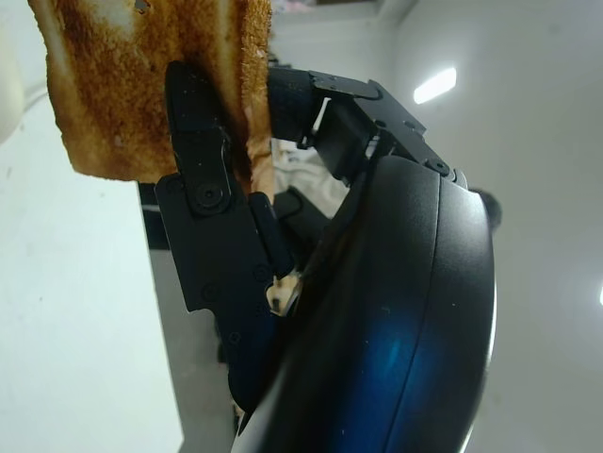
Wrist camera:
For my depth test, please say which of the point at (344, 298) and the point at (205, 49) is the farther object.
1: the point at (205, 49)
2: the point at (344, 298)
1
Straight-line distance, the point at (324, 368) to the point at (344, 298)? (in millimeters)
13 mm
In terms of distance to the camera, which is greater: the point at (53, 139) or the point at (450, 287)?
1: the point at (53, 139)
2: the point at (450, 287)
1
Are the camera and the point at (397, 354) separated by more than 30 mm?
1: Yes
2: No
1
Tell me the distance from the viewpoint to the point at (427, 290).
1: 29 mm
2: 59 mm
2
